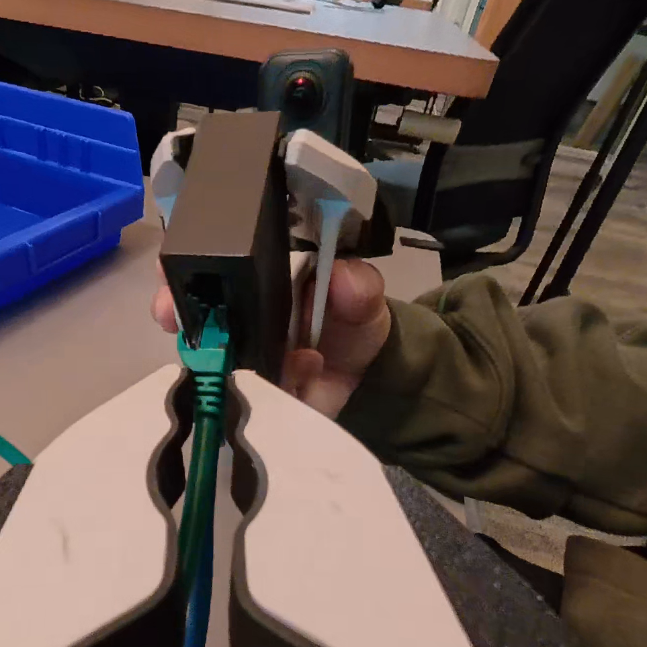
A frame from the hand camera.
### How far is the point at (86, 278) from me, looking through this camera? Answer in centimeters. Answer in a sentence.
It's 41.1 cm away.

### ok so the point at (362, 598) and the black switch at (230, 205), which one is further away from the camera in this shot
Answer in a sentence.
That would be the black switch at (230, 205).

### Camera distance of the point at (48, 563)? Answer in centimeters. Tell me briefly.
Depth: 6.4 cm.

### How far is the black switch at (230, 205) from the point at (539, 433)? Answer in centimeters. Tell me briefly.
~23.1 cm

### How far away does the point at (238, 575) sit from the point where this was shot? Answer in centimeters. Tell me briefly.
Depth: 6.9 cm.

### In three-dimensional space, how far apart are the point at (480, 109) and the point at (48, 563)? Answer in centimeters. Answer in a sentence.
My estimate is 119.2 cm.

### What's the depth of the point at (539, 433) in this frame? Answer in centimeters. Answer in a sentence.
The point at (539, 433) sits about 30.4 cm away.

